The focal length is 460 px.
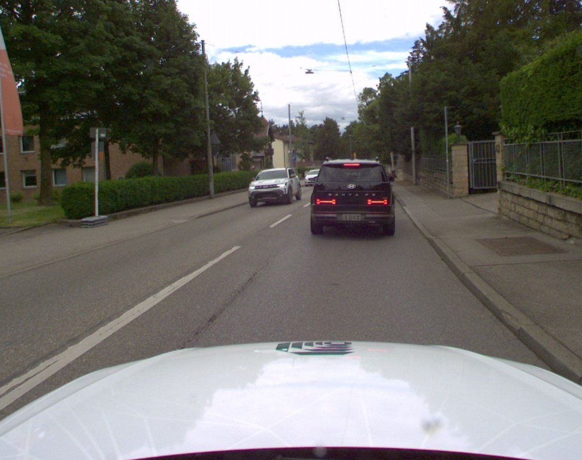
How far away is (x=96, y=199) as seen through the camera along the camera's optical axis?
50.0 feet

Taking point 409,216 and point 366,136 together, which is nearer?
point 409,216

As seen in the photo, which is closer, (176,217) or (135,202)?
(176,217)

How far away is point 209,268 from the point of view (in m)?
7.29

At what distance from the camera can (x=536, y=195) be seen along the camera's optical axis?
8.46 meters

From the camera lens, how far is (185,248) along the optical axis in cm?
958

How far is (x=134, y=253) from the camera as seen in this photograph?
9724 mm

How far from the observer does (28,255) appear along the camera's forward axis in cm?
1044

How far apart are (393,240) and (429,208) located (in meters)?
6.22

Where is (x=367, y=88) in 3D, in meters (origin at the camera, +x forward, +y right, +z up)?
(76.61, 13.07, 24.10)

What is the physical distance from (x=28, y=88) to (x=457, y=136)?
20933mm

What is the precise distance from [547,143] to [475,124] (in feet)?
39.5

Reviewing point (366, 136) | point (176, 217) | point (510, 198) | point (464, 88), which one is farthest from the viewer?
point (366, 136)

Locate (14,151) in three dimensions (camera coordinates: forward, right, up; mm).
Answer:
(40116, -23726, 6819)

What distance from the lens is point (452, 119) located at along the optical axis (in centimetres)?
1916

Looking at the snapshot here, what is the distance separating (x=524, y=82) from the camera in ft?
28.1

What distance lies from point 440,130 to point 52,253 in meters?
15.5

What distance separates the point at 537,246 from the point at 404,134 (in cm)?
2444

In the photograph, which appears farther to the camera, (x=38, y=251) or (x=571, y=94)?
(x=38, y=251)

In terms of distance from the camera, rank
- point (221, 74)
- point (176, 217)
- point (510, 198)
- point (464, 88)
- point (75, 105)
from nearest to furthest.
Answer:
point (510, 198) < point (176, 217) < point (464, 88) < point (75, 105) < point (221, 74)

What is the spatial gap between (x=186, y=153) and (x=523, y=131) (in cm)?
3086

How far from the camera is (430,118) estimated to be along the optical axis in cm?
1923

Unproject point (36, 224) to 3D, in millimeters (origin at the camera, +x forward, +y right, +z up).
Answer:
(15189, -8091, 268)
